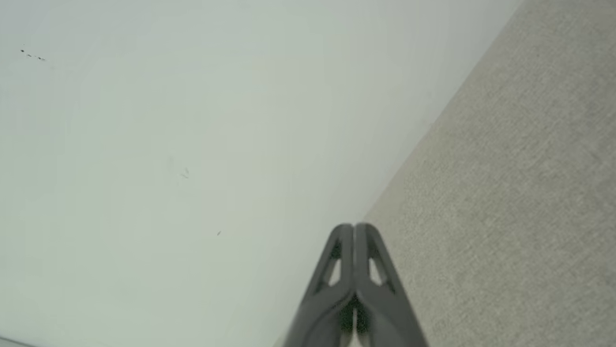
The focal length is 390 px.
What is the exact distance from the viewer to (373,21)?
0.537 m

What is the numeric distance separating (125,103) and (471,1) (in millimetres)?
505

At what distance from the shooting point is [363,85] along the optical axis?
1.894 feet

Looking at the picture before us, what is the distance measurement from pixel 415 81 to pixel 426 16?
8.6cm

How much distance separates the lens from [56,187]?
67.9cm

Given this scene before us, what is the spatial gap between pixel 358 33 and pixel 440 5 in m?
0.114

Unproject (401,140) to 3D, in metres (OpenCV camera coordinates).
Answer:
(0.147, -0.052, 0.606)

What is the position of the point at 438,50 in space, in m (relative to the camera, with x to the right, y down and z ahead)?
(0.183, -0.172, 0.546)

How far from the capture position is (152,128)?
2.028 ft

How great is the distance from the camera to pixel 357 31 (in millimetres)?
545

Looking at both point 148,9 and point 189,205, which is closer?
point 148,9

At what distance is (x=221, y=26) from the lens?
1.827 ft

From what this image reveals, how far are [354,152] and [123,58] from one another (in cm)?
34.9

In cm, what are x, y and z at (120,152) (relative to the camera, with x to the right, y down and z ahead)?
(-29.0, -3.1, 64.0)

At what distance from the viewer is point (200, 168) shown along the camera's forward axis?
0.647 metres

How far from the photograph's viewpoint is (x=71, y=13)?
547 mm

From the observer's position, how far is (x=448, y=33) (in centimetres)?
53.4

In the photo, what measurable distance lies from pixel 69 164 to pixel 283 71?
376mm

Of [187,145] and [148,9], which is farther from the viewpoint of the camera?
[187,145]

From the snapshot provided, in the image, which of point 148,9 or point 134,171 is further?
point 134,171

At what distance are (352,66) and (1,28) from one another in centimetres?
46.8
